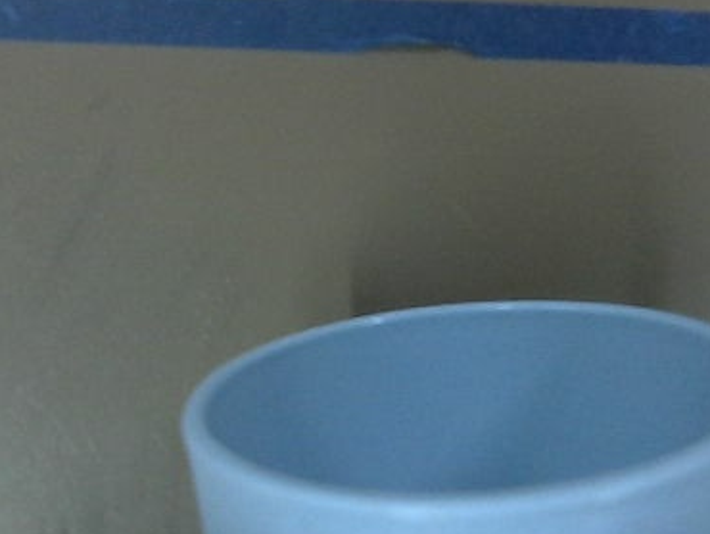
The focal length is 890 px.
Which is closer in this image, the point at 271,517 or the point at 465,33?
the point at 271,517

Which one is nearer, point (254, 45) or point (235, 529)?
point (235, 529)

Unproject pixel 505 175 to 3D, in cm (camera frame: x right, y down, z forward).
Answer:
(2.8, -1.7, 16.6)

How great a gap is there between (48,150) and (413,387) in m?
0.077

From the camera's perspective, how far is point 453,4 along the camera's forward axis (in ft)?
0.538

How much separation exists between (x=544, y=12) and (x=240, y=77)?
5.7 cm

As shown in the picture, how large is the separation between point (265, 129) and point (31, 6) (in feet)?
0.149

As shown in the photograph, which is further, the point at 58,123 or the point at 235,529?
the point at 58,123

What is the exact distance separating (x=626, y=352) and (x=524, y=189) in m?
0.036

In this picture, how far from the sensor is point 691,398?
152 mm

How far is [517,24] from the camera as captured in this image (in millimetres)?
164

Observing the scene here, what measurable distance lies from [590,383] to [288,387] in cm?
5.2

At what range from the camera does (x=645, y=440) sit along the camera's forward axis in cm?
15.0

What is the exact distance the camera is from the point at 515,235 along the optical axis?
16.7 centimetres

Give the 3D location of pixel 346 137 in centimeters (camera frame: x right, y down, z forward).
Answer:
(-0.1, -2.4, 16.5)

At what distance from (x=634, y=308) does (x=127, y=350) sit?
0.093 meters

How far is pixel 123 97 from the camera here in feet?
0.536

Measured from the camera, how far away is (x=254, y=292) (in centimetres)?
16.7

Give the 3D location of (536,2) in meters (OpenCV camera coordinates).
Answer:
(0.033, -0.049, 0.164)

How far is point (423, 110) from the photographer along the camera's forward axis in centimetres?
16.5

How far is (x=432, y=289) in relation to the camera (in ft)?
0.549
